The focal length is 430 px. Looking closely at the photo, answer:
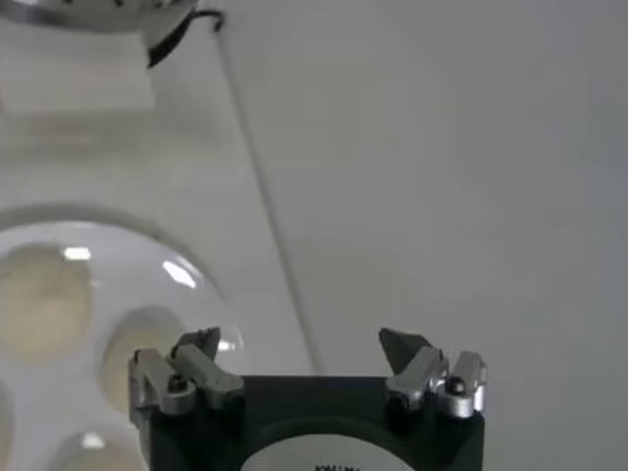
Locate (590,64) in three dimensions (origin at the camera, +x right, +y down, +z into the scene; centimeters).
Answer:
(17.6, -10.9, 28.6)

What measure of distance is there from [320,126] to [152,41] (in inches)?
9.16

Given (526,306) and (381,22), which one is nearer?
(526,306)

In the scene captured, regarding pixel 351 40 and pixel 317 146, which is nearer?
pixel 351 40

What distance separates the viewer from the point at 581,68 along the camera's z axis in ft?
0.951

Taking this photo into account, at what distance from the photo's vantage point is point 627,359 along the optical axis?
30.2 centimetres

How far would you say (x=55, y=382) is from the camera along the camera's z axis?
0.319m

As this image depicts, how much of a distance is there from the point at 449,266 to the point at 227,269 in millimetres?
226

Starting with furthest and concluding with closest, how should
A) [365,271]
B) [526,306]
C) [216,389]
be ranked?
[365,271] → [526,306] → [216,389]

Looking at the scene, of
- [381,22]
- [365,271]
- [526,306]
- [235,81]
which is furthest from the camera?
[235,81]

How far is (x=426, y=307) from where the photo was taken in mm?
404

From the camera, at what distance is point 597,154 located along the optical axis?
0.960ft

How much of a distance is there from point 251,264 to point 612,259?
0.327 metres

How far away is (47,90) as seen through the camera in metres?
0.195

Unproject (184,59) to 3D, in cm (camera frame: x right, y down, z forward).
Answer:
(-15.5, -20.9, 49.6)

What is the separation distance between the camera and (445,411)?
0.494 ft

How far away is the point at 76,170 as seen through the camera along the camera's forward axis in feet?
1.239

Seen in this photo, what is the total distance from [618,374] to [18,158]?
0.495 m

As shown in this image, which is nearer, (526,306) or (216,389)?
(216,389)

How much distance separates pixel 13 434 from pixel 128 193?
22.2cm

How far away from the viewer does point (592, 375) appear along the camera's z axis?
315 mm

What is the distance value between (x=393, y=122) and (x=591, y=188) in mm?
165

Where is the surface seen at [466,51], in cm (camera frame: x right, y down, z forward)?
(11.7, -14.2, 33.8)
